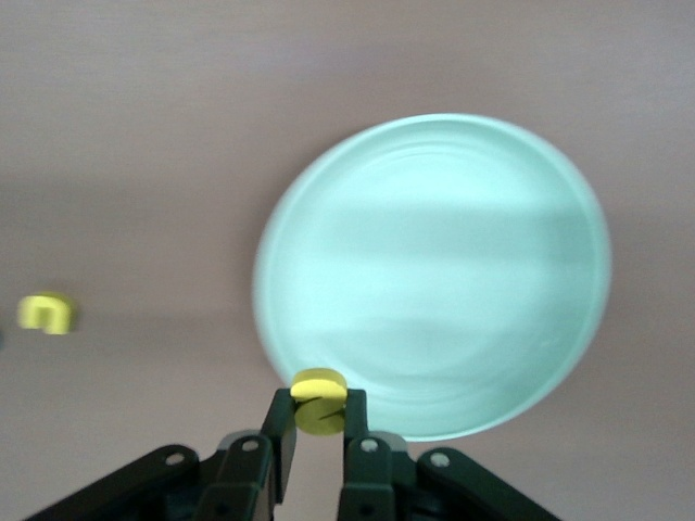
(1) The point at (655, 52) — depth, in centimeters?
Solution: 22.7 cm
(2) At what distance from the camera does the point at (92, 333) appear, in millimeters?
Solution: 265 mm
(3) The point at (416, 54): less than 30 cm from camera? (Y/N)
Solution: Y
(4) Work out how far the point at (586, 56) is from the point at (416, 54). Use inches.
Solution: 3.7 in
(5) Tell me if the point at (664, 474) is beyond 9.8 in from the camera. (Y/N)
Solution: Y
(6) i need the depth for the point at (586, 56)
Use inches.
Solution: 8.9 in
